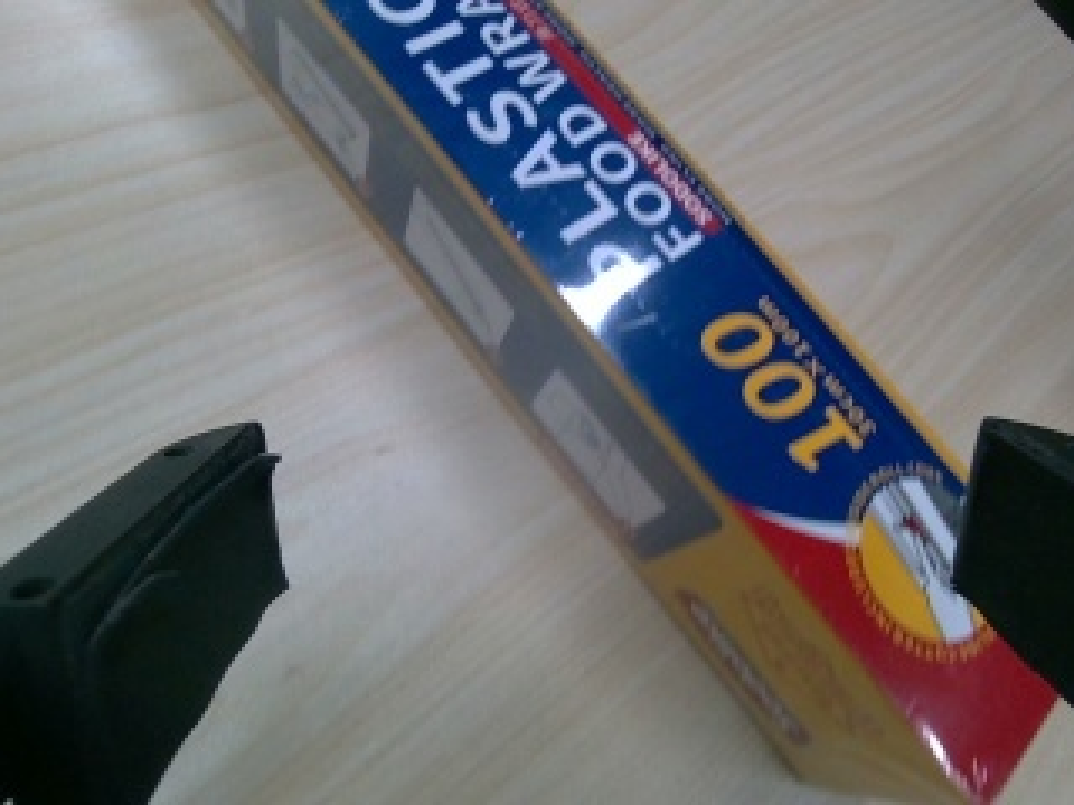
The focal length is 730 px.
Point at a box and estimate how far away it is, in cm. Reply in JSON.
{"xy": [639, 387], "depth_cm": 13.5}
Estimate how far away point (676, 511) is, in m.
0.146
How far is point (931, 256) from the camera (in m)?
0.254
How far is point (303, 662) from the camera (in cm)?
14.8
